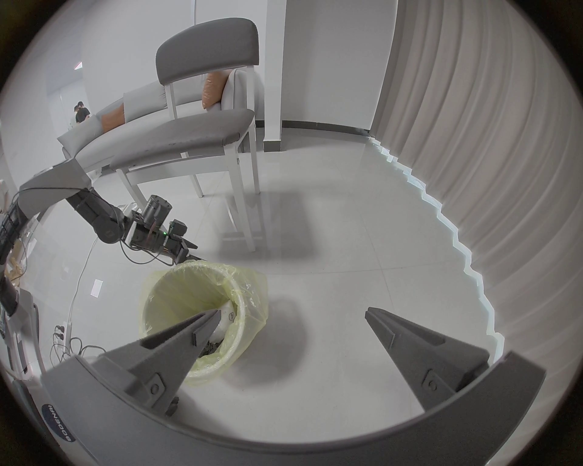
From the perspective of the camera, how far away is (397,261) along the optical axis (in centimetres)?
61.1

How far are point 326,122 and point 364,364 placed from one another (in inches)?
84.00

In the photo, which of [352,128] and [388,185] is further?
[352,128]

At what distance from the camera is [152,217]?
272mm

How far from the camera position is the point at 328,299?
20.11 inches

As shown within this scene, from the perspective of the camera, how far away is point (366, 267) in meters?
0.593

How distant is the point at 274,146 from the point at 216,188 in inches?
24.12

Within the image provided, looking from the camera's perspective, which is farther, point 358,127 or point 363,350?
point 358,127

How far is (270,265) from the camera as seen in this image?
582 mm

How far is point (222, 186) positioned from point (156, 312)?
2.613ft

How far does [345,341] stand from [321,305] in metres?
0.141

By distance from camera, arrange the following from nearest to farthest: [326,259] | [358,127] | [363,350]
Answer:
[363,350] < [326,259] < [358,127]

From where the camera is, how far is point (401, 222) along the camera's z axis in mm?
770

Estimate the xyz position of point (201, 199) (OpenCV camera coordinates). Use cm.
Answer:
(-50.7, -19.4, 80.6)

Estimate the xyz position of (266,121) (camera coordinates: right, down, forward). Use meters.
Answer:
(-0.189, -0.845, 1.025)

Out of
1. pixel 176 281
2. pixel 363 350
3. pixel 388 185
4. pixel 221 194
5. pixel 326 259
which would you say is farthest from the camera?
pixel 388 185

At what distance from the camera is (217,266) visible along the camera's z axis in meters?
0.311

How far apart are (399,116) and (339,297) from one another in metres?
1.716

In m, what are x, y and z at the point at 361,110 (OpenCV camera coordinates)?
(0.830, -1.452, 1.470)

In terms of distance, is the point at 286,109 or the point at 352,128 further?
the point at 352,128

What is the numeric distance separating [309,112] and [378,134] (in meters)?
0.843

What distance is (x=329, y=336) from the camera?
1.422 feet

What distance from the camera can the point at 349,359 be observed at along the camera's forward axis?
38.6 centimetres
